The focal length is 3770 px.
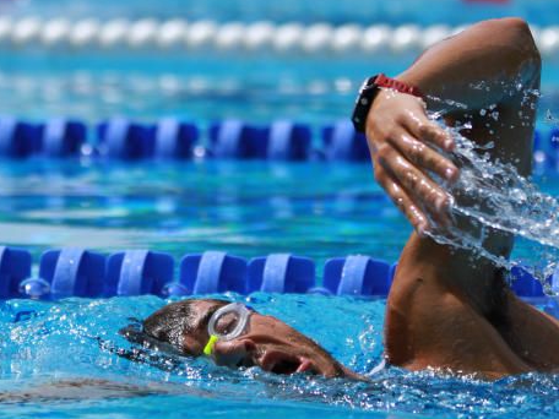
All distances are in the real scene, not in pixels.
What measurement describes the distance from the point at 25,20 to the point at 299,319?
803 centimetres

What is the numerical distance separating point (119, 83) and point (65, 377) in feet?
22.9

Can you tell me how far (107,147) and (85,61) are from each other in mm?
3362

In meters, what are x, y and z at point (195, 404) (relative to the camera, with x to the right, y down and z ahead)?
(-0.16, 0.38, 7.41)

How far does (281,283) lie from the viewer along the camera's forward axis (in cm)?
901

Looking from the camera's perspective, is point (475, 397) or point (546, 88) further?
point (546, 88)

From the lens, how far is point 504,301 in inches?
282

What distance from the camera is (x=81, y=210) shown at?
35.7 feet

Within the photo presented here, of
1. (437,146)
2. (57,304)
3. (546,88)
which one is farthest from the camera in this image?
(546,88)

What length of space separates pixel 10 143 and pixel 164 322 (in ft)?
15.7

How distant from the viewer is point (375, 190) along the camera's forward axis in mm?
11290

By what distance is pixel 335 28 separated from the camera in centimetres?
1619

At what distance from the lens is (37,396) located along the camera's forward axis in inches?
292

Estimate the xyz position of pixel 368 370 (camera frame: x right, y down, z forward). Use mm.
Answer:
(184, 335, 7839)

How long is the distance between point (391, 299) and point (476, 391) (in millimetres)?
232

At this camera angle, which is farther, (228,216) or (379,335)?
(228,216)

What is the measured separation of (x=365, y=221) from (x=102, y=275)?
1606mm

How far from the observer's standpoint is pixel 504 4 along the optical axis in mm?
16786

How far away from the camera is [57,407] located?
7.41m

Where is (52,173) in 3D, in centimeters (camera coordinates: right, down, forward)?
(-71, -11, 1172)

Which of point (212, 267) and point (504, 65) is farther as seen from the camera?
point (212, 267)

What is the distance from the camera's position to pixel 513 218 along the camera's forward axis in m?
6.78

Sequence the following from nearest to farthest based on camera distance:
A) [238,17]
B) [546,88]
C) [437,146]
[437,146] < [546,88] < [238,17]
